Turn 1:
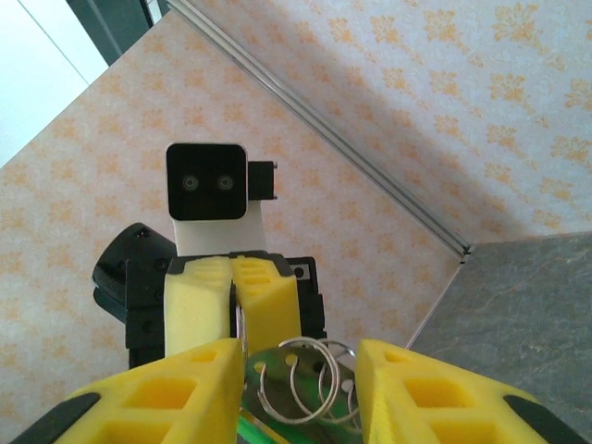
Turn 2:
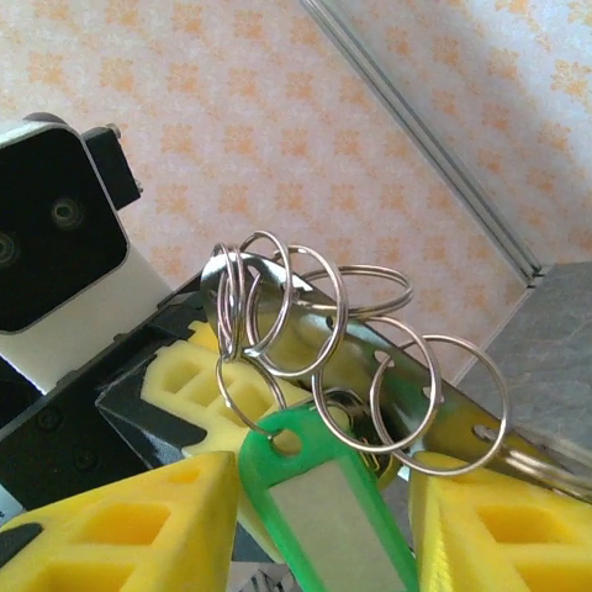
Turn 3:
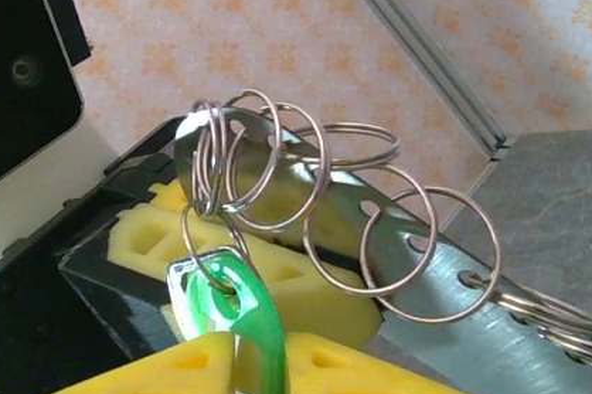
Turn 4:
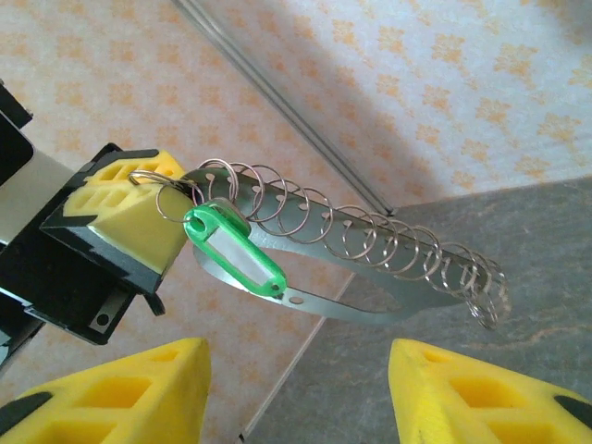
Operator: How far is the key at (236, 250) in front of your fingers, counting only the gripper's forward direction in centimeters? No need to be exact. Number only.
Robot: 5
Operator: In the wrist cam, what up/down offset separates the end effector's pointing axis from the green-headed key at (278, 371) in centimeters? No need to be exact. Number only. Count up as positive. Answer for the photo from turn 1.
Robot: -1
